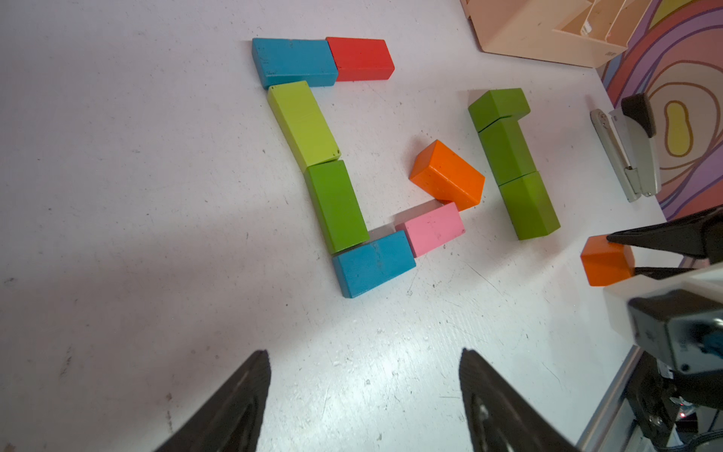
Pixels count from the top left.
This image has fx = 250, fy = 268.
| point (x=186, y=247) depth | 0.151 m |
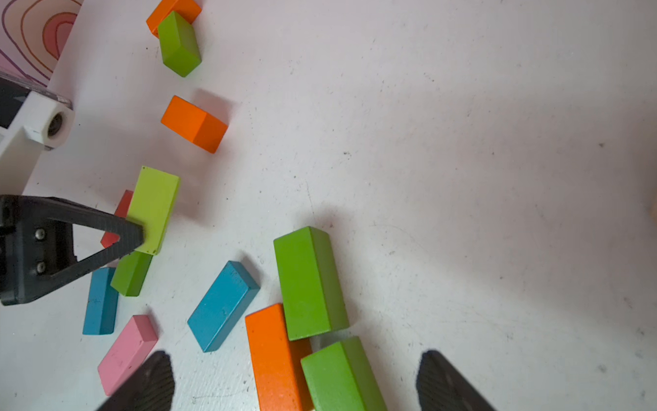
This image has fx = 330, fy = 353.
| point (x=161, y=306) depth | 0.295 m |
